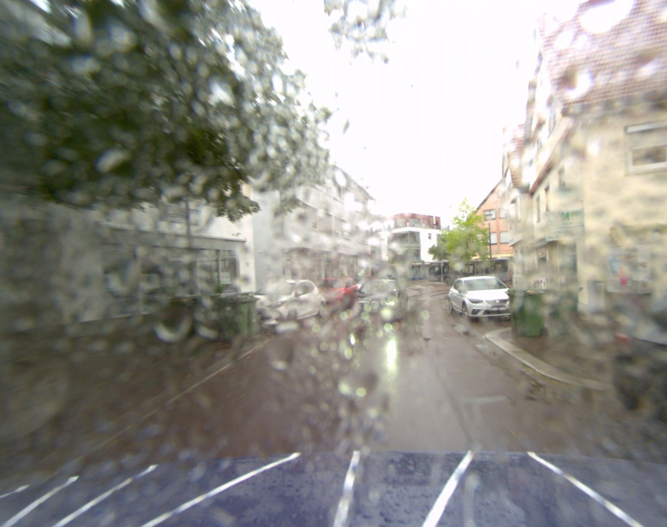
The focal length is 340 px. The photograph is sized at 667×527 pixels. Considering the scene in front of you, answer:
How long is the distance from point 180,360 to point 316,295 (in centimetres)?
602

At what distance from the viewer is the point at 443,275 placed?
1400 inches

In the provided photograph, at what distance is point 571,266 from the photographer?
36.5 ft

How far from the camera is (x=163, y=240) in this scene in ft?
38.4

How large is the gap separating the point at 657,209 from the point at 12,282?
17869mm

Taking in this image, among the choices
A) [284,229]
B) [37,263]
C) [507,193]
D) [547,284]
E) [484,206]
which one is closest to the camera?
[37,263]

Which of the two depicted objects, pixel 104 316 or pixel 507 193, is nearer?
pixel 104 316

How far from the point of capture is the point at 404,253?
58139mm

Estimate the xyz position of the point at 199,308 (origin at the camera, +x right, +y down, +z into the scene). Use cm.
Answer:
(-313, 109, 826)

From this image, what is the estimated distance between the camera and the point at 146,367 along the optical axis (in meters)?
6.59

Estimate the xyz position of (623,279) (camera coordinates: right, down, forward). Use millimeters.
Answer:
(7410, 410, 8092)

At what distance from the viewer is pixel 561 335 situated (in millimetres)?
7090

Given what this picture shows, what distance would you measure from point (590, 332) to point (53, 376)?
11689mm

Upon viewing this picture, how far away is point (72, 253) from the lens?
965cm

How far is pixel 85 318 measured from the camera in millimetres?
9747

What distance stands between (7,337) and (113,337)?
10.8 feet

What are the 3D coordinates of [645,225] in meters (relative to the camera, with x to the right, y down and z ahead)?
(8.28, -1.02, 8.43)

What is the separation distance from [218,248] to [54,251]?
5.14 meters

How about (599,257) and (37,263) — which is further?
(37,263)

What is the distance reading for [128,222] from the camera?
11.0 meters

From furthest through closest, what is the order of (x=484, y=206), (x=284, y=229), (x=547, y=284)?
(x=484, y=206)
(x=284, y=229)
(x=547, y=284)

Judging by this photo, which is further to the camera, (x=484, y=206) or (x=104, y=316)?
(x=484, y=206)

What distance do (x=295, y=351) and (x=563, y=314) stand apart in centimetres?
604
